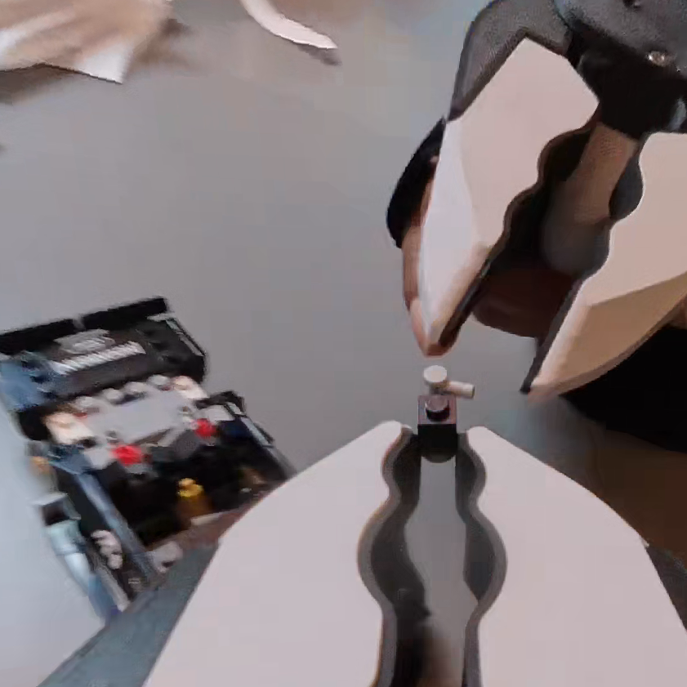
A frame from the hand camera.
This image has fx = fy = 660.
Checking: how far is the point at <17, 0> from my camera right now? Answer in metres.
0.465 metres from the camera.

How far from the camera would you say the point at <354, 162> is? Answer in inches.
About 18.4 inches from the camera.

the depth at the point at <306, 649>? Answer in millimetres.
72 millimetres or so.

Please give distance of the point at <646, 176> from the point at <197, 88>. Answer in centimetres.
About 39.9 centimetres apart.

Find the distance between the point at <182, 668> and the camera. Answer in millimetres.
72 millimetres, roughly.

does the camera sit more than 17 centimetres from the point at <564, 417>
Yes

